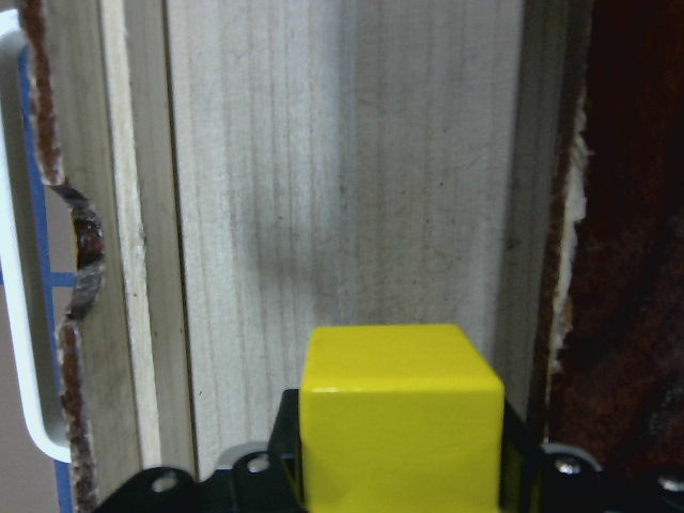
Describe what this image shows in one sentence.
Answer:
A bright yellow block sits between black gripper fingers above a pale wooden surface, with a dark reddish-brown panel on the right and a rounded white edge and blue lines on the left.
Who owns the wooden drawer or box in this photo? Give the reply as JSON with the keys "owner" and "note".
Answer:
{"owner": null, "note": "The photo can't show who owns it, so I can't tell."}
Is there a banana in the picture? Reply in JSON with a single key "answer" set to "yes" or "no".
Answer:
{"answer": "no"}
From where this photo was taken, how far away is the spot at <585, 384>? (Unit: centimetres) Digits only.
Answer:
13.9
